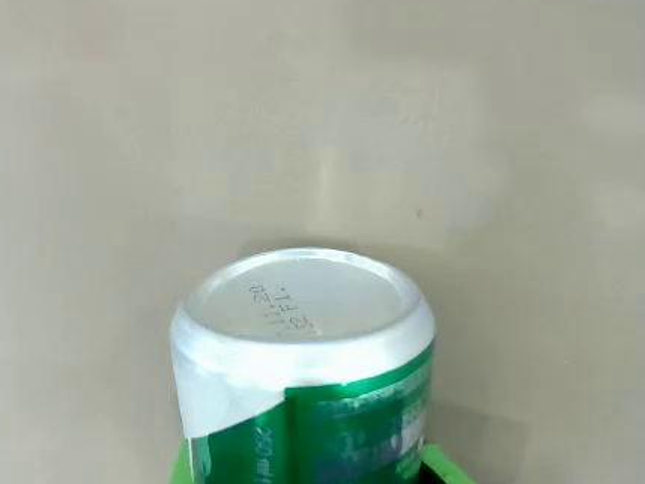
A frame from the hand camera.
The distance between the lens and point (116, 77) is 133 mm.
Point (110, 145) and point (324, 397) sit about 96 mm from each other.
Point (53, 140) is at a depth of 143 mm.
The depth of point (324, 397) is 85 mm.
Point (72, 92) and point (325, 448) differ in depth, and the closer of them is point (325, 448).
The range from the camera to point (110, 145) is 139 mm.
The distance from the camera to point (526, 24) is 106 mm.
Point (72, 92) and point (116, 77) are 16 mm apart.
